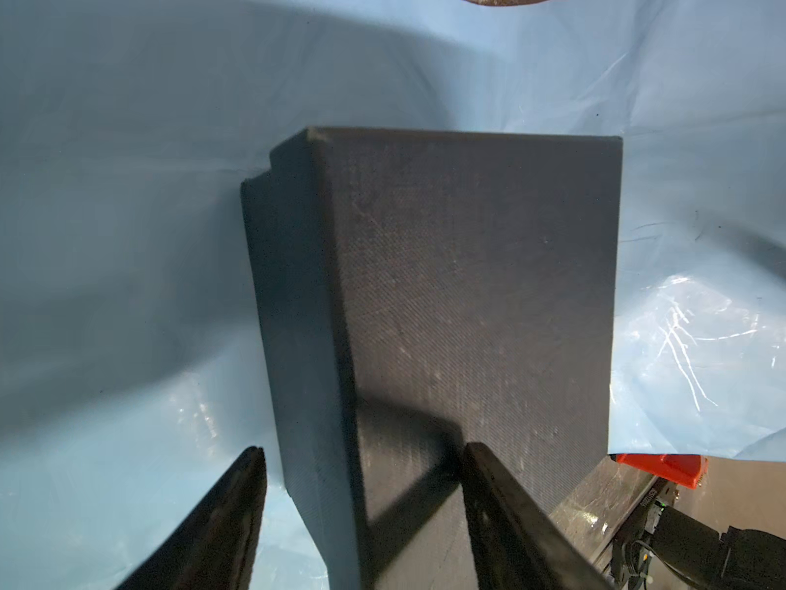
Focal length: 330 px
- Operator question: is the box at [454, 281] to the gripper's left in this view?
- no
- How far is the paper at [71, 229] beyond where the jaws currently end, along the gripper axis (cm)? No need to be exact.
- approximately 3cm
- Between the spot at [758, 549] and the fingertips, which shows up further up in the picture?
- the fingertips
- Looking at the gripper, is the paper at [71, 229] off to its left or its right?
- left
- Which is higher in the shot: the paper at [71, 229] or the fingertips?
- the paper at [71, 229]
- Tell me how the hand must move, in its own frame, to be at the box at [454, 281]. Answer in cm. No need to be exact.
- right 2cm; up 5cm; forward 1cm
